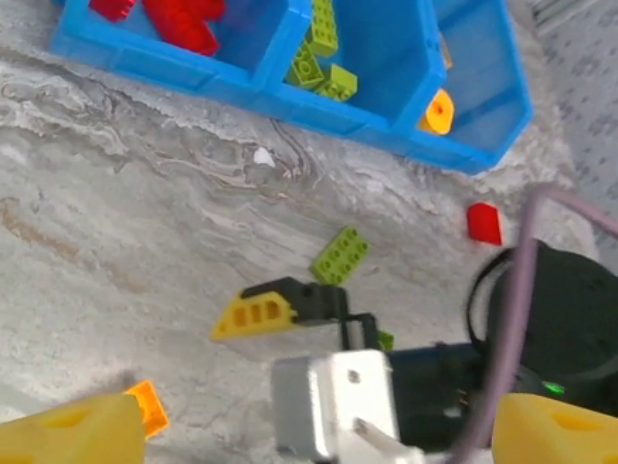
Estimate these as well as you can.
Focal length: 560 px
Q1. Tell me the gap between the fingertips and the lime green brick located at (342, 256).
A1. roughly 40.7 centimeters

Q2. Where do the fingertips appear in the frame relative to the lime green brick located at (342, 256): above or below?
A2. below

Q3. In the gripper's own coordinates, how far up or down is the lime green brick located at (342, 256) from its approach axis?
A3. down 17.6 centimeters

